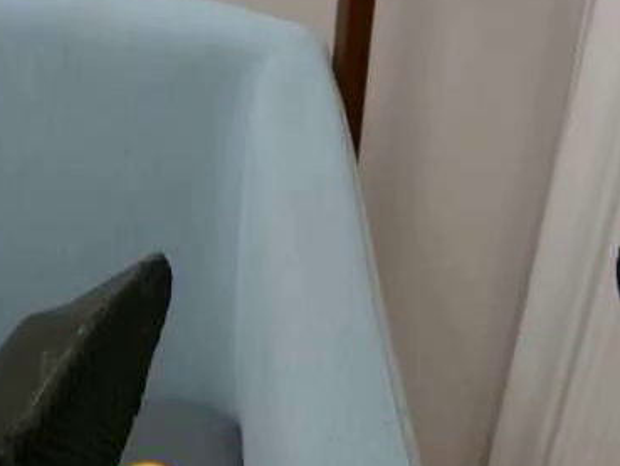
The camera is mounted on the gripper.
Estimate the distance from the camera to the point at (304, 453).

I'd estimate 35.5 cm.

Estimate the distance from the camera to the point at (400, 264).

I'd estimate 95.6 cm.

Estimate the distance from the camera to the point at (486, 438).

I'd estimate 108.9 cm.

Estimate the distance from the camera to the point at (26, 44).

I'd estimate 61.8 cm.

Estimate the distance from the camera to the point at (227, 88).

I'd estimate 66.1 cm.

Estimate the distance from the camera to the point at (488, 397).

I'd estimate 106.4 cm.

